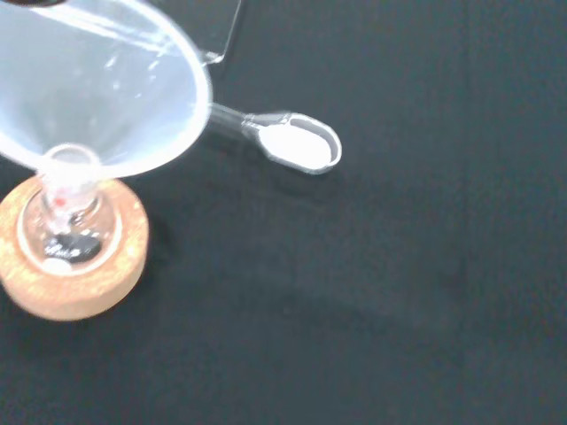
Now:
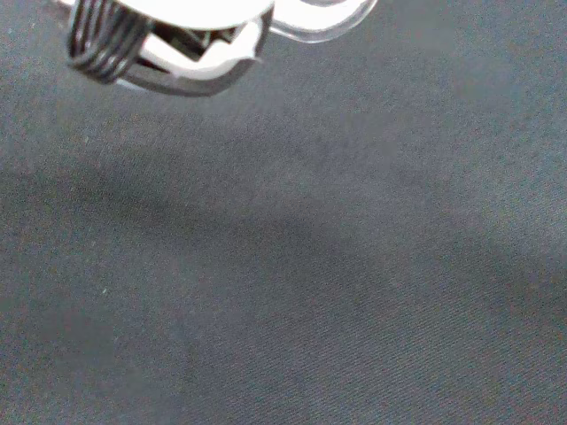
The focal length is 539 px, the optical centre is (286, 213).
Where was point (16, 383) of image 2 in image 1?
[225, 270]
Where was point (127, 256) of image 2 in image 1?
[263, 220]
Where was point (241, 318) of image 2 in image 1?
[314, 251]
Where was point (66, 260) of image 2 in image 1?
[238, 220]
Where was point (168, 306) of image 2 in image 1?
[283, 243]
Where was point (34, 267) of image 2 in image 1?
[225, 222]
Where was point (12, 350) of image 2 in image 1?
[221, 256]
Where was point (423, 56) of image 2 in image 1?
[396, 130]
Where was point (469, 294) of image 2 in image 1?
[412, 248]
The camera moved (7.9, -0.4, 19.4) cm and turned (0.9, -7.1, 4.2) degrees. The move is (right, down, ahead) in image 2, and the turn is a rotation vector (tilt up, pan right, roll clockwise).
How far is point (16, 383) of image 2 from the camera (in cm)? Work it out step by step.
Match in image 1: (225, 270)
Lens distortion: small
With the camera's turn undone = (225, 270) rotated by (-0.9, 7.1, -4.2) degrees = (297, 280)
Shift in x = 297 - 16 = 281 px
Pixels from centre = 297 - 286 = 11 px
Depth = (focal length * move right - pixels from centre * move ahead) / shift = (539 * 7.9 - 11 * 19.4) / 281 = (4258.1 - 213.4) / 281 = 4044.7 / 281 = 14.4 cm
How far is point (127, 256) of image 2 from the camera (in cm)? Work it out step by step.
Match in image 1: (263, 220)
Lens distortion: small
With the camera's turn undone = (263, 220) rotated by (-0.9, 7.1, -4.2) degrees = (331, 228)
Shift in x = 331 - 127 = 204 px
Pixels from centre = 331 - 286 = 45 px
Depth = (focal length * move right - pixels from centre * move ahead) / shift = (539 * 7.9 - 45 * 19.4) / 204 = (4258.1 - 873) / 204 = 3385.1 / 204 = 16.6 cm
